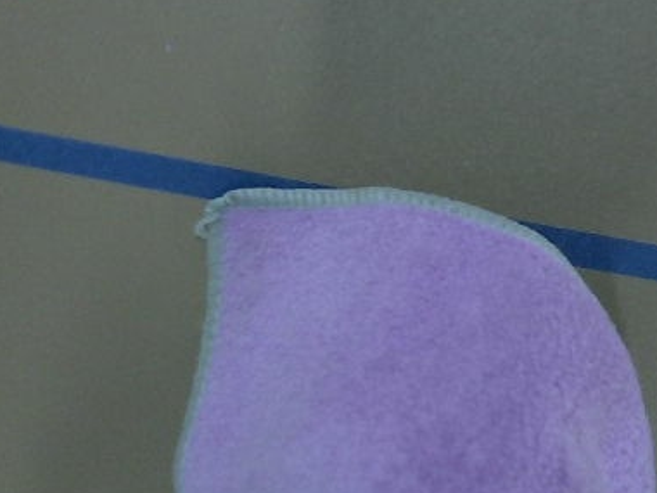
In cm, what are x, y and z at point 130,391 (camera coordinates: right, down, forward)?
(-5.7, 4.3, 23.9)

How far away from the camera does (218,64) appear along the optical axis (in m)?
0.228

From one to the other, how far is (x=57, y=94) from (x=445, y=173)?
0.111 m

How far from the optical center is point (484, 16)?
0.217m

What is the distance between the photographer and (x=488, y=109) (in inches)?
8.61

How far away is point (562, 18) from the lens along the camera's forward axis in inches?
8.43

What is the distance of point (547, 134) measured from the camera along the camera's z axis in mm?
217

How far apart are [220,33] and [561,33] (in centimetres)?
9.3

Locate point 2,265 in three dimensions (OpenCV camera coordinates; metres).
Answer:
(-0.094, 0.006, 0.241)

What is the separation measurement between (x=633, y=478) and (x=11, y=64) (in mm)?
199

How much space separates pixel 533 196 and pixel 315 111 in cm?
6.5

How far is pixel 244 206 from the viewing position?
21.5cm

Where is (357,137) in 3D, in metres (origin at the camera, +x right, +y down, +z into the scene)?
(0.008, -0.030, 0.224)

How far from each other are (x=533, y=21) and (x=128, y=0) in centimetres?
11.2

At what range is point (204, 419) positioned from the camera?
0.672 ft

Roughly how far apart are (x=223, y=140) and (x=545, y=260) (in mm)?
96

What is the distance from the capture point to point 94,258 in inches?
9.35

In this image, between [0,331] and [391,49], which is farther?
[0,331]

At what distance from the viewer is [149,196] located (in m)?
0.234

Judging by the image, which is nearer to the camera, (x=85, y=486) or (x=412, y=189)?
(x=412, y=189)

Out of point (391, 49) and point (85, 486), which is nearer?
point (391, 49)
